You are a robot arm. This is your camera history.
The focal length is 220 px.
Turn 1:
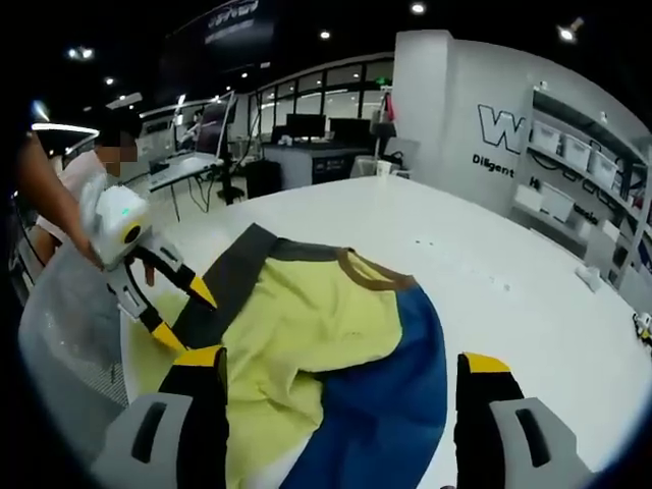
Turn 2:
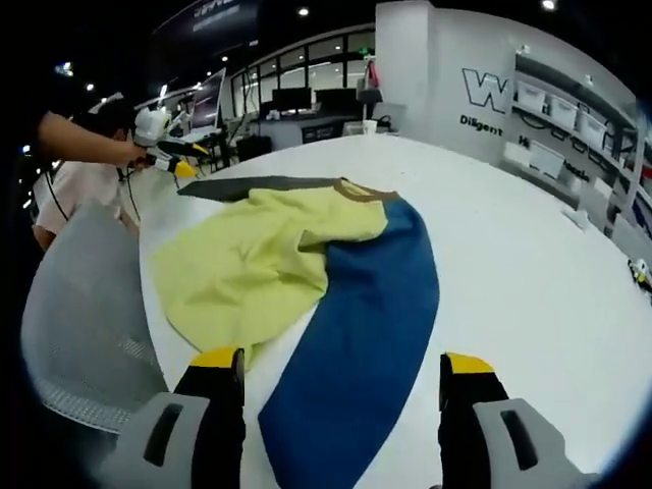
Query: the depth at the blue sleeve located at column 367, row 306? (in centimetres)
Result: approximately 20.8 centimeters
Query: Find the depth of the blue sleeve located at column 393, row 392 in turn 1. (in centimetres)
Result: approximately 17.8 centimeters
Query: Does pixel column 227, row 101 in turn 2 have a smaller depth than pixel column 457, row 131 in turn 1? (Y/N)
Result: N
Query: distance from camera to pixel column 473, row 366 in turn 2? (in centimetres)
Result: approximately 8.0 centimeters
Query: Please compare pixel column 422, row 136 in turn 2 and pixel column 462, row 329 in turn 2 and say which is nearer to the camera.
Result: pixel column 462, row 329 in turn 2
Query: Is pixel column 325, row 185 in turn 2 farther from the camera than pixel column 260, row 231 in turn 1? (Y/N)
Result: Y
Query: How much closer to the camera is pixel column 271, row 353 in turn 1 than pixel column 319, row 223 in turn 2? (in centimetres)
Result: 11.9 centimeters
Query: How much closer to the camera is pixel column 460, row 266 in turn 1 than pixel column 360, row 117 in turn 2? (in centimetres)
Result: 191.9 centimeters
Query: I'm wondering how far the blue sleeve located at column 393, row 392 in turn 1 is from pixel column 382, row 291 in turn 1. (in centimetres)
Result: approximately 15.8 centimeters
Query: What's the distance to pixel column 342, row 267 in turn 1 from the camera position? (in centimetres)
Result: approximately 35.8 centimeters
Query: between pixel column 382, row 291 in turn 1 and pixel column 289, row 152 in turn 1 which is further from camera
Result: pixel column 289, row 152 in turn 1
